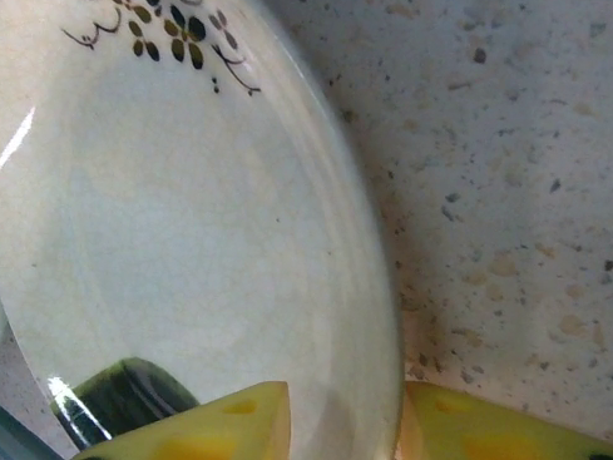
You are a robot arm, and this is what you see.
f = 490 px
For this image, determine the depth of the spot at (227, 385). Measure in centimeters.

about 13.0 centimeters

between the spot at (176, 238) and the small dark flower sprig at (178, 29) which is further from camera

the spot at (176, 238)

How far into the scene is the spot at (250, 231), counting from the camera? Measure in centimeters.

about 11.0 centimeters

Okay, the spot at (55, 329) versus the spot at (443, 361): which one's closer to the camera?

the spot at (443, 361)

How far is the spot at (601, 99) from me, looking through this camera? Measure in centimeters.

about 6.2 centimeters

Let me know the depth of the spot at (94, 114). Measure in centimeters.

about 13.5 centimeters

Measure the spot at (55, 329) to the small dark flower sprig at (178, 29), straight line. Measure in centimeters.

about 11.5 centimeters

